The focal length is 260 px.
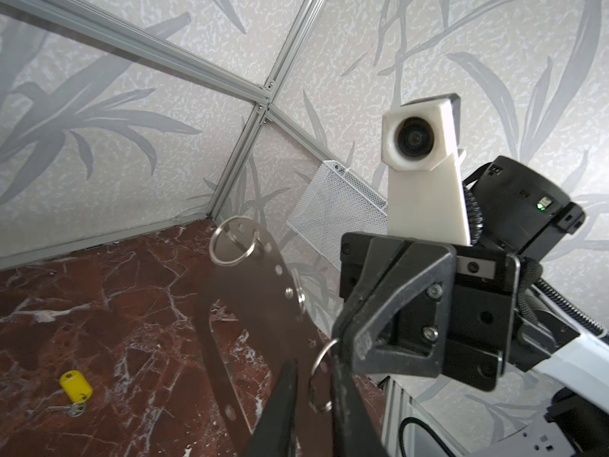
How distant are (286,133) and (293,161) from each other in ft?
0.240

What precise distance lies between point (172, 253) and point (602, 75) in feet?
3.121

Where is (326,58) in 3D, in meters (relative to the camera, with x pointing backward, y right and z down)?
(-0.645, 0.057, -0.402)

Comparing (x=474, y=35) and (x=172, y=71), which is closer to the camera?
(x=172, y=71)

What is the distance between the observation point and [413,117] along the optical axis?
5.32 inches

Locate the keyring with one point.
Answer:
(75, 387)

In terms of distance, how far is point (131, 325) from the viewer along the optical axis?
474 millimetres

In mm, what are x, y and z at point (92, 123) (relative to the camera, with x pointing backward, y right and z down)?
(-440, -352, -164)

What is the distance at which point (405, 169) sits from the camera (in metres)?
0.146

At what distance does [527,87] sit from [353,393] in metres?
0.684

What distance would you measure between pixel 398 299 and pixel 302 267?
27.11 inches

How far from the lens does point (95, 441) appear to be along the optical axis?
1.141 ft

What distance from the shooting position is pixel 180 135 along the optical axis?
23.30 inches

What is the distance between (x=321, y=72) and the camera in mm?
655

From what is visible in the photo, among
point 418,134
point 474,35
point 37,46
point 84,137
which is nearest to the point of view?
point 418,134

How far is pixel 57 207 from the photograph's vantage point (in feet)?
1.580

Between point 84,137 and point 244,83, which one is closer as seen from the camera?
point 84,137

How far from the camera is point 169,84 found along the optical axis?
49.7 centimetres
